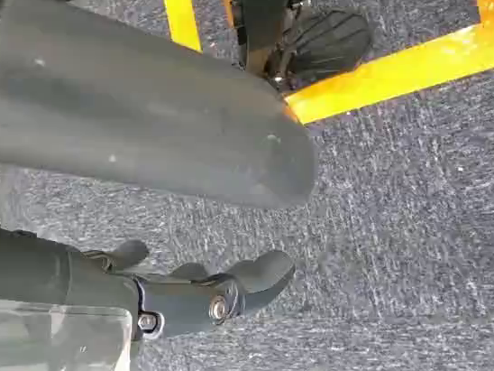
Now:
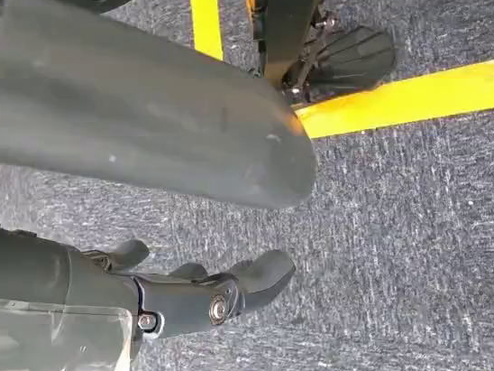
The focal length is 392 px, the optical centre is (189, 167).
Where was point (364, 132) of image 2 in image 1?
[349, 112]
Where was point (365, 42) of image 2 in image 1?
[340, 26]
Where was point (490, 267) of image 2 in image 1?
[487, 229]
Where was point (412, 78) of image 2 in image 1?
[389, 55]
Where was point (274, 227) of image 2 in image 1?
[272, 218]
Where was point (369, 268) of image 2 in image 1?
[369, 246]
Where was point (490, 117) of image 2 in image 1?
[469, 84]
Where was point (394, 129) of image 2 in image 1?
[378, 106]
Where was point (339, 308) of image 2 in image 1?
[345, 290]
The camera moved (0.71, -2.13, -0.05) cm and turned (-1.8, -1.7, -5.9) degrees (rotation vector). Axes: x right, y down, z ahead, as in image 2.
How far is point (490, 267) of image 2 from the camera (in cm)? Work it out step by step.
Match in image 1: (487, 229)
Lens distortion: too large to triangulate
Depth by eye ≈ 46.5 cm
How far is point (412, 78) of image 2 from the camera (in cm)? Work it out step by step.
Match in image 1: (389, 55)
Lens distortion: small
Corrected for the turn = (389, 55) rotated by (1.8, 1.7, 5.9) degrees = (417, 62)
Parallax in y = 62 - 78 = -16 px
Pixels from centre = 62 - 167 = -105 px
Depth = (focal length * move down - pixels from centre * move ahead) / parallax = (392 * (-2.13) - (-105) * (-0.05)) / (-16) = (-834.96 - 5.25) / (-16) = -840.21 / (-16) = 52.5 cm
